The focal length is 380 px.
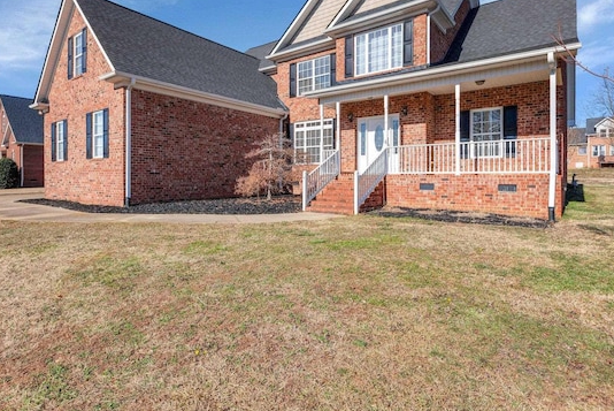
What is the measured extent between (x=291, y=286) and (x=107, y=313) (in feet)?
6.62

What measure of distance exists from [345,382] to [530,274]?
3560 millimetres

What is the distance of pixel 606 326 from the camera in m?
3.60

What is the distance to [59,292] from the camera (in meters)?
4.54

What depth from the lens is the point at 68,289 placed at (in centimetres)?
465

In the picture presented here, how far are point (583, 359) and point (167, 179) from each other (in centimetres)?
1350

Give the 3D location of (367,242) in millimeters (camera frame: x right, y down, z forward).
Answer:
(1085, 657, 6847)

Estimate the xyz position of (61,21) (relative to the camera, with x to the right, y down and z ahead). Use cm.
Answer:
(-1027, -770, 1553)

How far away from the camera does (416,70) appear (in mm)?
12705

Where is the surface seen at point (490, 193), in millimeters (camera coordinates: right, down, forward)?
(5150, -330, 10732)

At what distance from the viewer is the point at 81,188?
15.2m

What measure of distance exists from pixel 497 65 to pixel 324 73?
834 centimetres

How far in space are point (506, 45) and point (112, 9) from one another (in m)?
15.4

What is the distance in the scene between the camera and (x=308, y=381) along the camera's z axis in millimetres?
2751

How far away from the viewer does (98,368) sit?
2.94 metres

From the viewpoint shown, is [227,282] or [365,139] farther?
[365,139]

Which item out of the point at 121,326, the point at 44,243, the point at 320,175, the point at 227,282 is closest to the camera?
the point at 121,326

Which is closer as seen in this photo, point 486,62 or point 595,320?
point 595,320

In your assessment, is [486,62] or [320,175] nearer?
[486,62]

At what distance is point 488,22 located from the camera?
14.9 metres

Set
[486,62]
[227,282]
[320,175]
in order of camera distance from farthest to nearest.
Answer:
[320,175] → [486,62] → [227,282]

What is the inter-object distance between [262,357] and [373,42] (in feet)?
47.1

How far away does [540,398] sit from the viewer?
2.56 m
